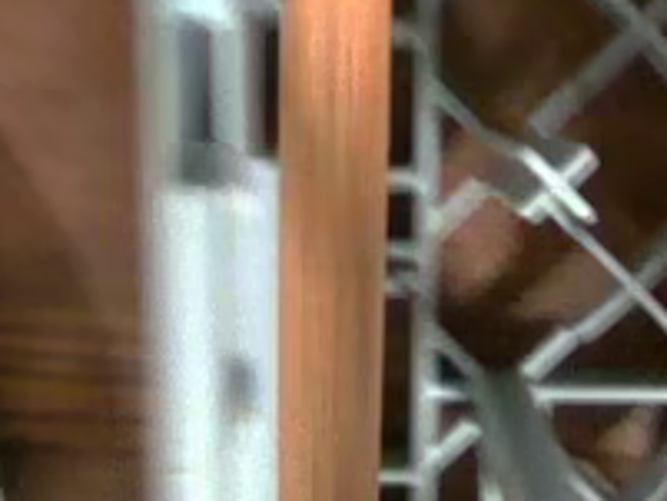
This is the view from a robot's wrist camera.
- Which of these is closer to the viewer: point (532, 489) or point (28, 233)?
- Point (532, 489).
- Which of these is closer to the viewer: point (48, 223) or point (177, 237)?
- Point (177, 237).
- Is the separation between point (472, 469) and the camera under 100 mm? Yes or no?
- No.
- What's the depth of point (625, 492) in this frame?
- ~243 mm.
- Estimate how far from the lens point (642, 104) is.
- ~236 mm.
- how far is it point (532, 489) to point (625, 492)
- ~77 mm.
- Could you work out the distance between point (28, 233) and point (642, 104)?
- ~147 mm.
